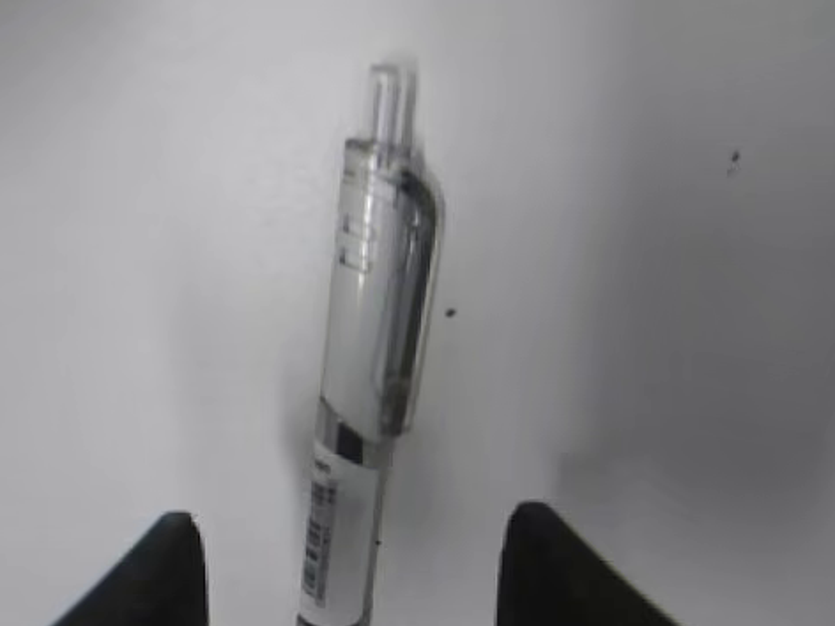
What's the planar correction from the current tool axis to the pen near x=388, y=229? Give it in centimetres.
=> 0.6 centimetres to the right, 4.0 centimetres up
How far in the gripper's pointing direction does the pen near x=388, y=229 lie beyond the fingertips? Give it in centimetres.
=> 3.4 centimetres
